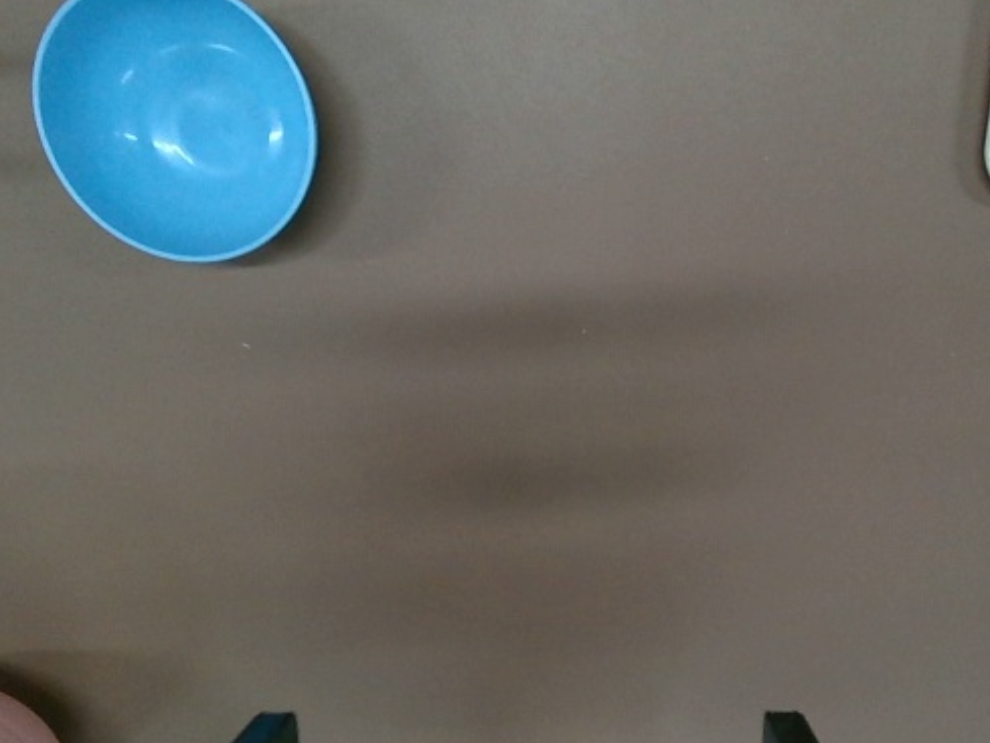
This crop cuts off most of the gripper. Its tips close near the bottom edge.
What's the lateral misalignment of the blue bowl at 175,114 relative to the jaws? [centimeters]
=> About 21.1 centimeters to the left, I think.
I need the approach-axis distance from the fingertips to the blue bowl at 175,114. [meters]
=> Approx. 0.275 meters.
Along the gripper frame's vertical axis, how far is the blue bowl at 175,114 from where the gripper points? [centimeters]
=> Move 21.1 centimeters up.
